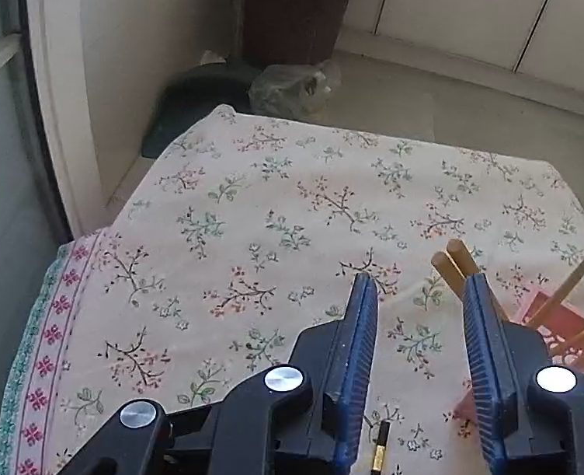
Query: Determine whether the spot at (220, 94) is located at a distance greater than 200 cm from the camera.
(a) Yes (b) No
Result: b
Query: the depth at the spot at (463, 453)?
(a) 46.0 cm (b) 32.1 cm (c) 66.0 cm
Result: b
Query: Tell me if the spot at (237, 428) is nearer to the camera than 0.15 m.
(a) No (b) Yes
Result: b
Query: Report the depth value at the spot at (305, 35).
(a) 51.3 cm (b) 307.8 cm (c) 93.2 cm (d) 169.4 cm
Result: c
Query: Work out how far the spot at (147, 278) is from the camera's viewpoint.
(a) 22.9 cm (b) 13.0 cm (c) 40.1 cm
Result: c
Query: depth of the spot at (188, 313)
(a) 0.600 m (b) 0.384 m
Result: b
